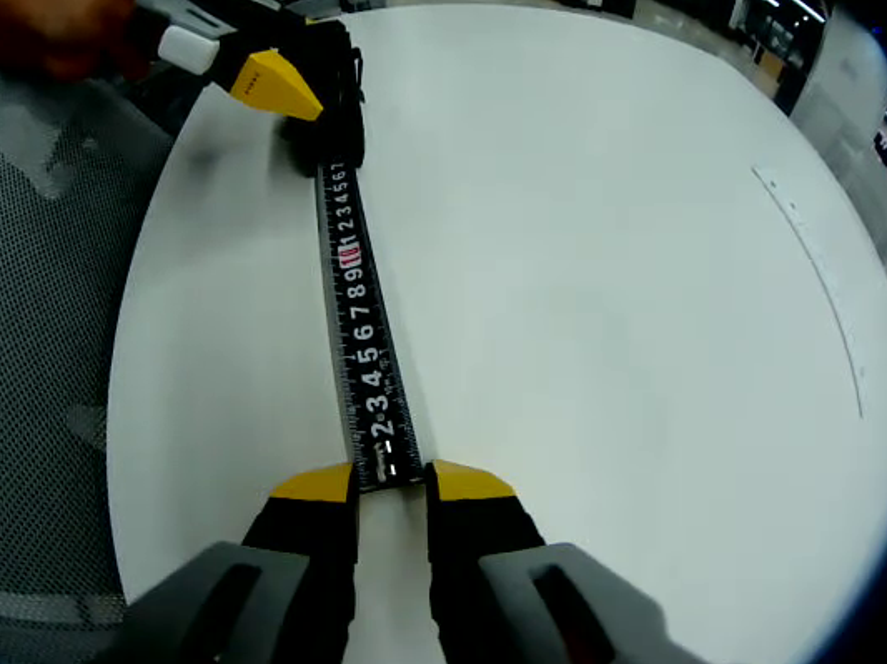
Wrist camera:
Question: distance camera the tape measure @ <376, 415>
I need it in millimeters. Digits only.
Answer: 125

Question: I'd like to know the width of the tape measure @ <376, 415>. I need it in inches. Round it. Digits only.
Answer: 1

